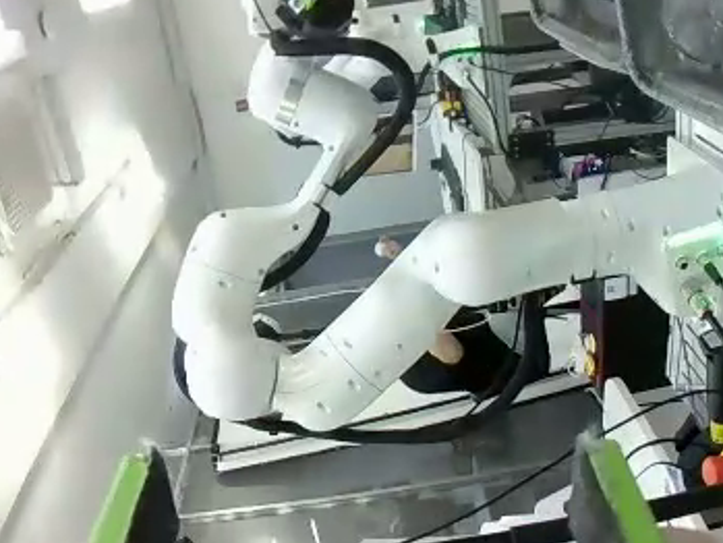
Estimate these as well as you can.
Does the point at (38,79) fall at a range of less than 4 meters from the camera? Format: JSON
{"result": true}
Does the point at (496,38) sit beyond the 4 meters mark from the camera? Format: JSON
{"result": false}
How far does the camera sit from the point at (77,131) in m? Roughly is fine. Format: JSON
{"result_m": 3.7}
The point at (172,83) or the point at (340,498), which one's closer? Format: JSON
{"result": "point at (340,498)"}
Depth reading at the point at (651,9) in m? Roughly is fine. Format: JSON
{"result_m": 0.5}
